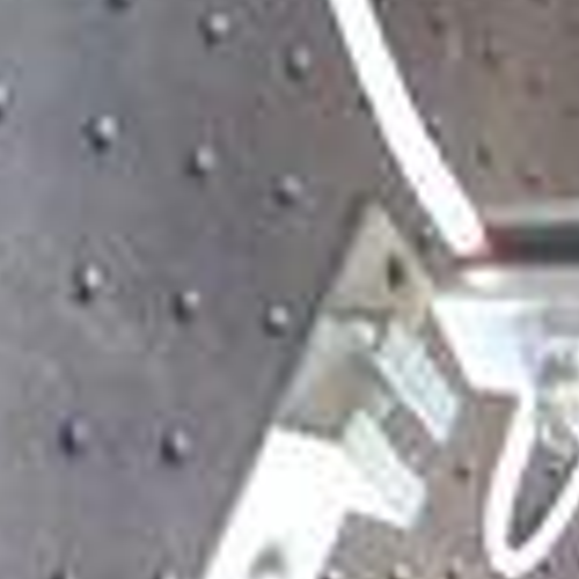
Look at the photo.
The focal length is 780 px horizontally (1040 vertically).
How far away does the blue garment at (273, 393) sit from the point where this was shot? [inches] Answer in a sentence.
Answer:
This image doesn't seem to have a blue garment in it.
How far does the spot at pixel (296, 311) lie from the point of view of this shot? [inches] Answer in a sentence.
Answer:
The spot at pixel (296, 311) sits 7.7 in from the camera.
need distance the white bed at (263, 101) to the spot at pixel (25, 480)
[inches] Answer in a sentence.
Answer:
I'd need a view that shows the white bed, and this one doesn't.
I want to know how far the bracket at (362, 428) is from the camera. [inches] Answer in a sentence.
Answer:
Seen from the camera, the bracket at (362, 428) lies at a depth of 6.9 in.
